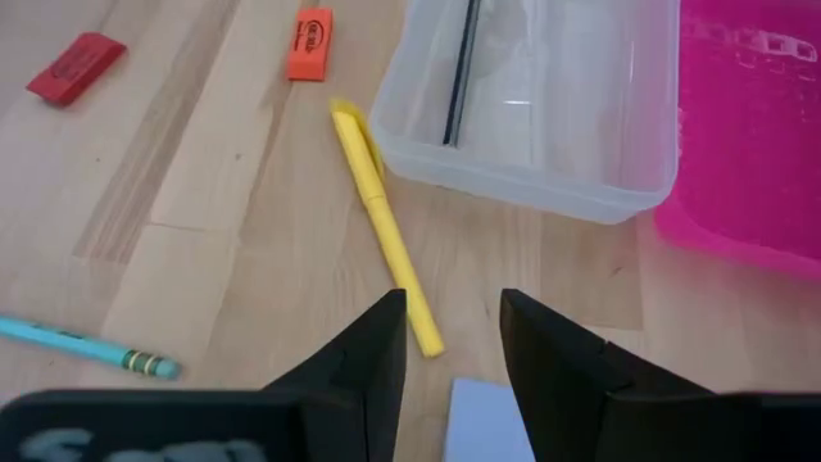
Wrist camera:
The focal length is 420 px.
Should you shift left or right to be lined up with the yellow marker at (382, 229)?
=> left
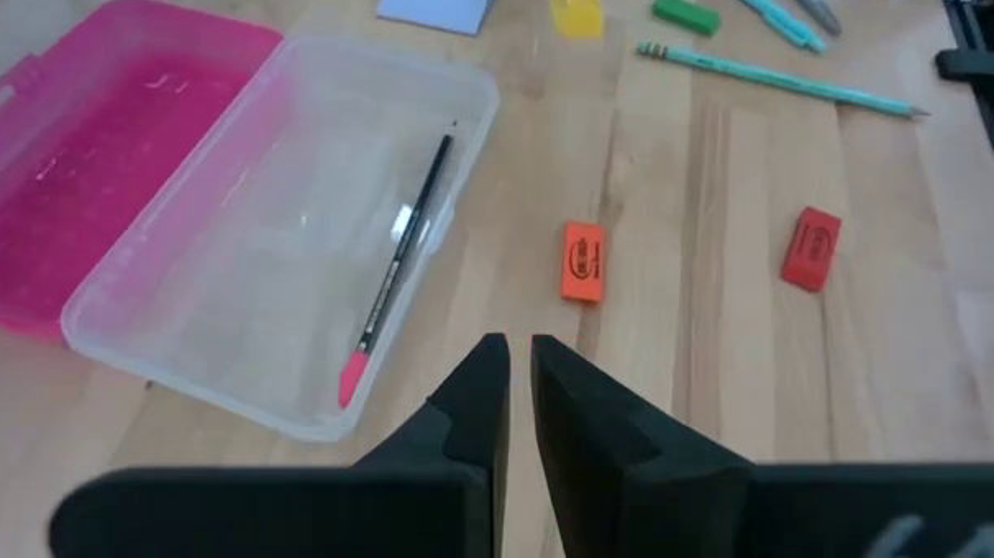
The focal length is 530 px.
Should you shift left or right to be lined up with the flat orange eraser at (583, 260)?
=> right
